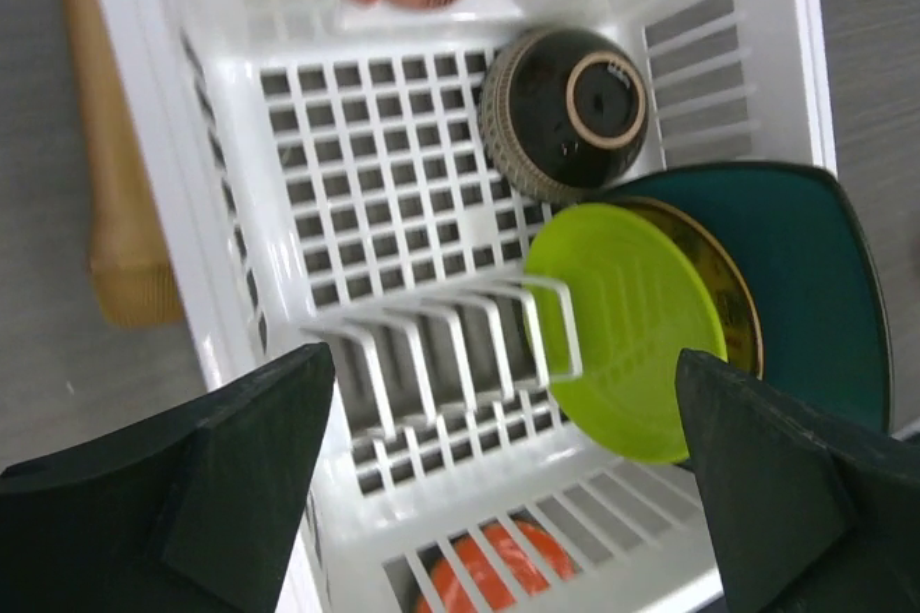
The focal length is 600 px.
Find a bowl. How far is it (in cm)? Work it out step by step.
Location: (563, 97)
Edges: (522, 36), (603, 186)
Span in pixels = sqrt((603 - 522)^2 + (186 - 36)^2) = 170 px
Real span: about 10.1 cm
Depth = focal length * real span / span in pixels = 600 * 10.1 / 170 = 35.6 cm
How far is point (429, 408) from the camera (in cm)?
33.3
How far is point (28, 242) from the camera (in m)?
0.298
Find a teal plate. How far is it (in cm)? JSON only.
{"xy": [772, 207], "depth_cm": 28.4}
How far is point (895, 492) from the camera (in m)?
0.064
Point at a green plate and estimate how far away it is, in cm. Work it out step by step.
Location: (645, 316)
Edges: (603, 204), (659, 462)
Span in pixels = sqrt((659 - 603)^2 + (462 - 204)^2) = 264 px
Real span: about 14.6 cm
Depth = focal length * real span / span in pixels = 600 * 14.6 / 264 = 33.2 cm
